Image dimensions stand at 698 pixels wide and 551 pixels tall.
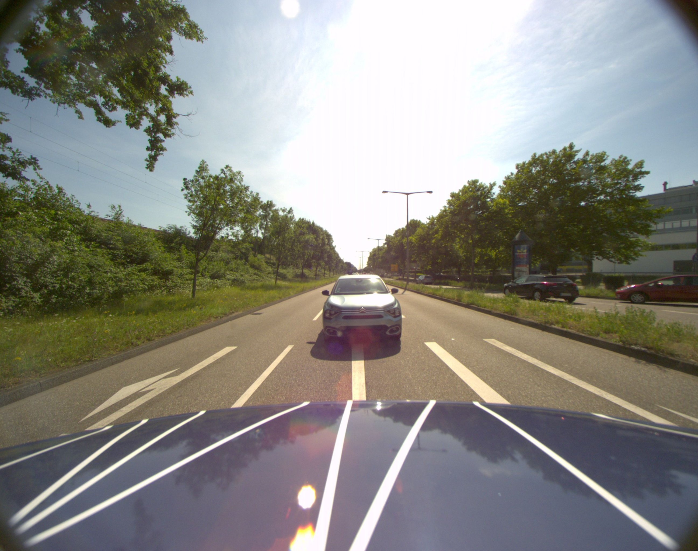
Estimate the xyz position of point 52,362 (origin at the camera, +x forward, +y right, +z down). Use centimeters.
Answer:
(450, -546, 154)

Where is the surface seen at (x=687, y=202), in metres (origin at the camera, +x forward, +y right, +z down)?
(70.95, 97.43, -21.75)

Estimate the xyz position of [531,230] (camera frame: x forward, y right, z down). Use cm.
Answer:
(2603, 1926, -510)

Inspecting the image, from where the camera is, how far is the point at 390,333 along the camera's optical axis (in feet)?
16.0

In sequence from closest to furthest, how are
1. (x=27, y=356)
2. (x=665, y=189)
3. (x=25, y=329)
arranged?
1. (x=27, y=356)
2. (x=25, y=329)
3. (x=665, y=189)

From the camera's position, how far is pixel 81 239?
44.2ft

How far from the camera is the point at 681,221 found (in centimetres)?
7224

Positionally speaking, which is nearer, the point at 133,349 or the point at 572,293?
the point at 133,349

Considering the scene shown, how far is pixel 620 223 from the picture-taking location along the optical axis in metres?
24.7

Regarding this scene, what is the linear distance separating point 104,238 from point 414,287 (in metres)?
20.7

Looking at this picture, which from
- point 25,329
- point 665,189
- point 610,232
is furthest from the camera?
point 665,189

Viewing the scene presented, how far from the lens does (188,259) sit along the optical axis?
764 inches

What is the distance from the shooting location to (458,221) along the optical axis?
27671 mm

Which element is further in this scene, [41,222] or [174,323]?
[41,222]

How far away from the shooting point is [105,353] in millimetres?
4970

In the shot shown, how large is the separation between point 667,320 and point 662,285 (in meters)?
6.17

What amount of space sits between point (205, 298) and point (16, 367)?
11.7 meters

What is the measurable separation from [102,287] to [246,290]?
9175 millimetres

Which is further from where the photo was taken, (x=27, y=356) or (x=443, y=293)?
(x=443, y=293)

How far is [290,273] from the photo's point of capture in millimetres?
45997

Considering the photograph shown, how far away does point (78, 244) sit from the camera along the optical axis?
12869 mm

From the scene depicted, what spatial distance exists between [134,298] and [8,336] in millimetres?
7644

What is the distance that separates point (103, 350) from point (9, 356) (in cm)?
157
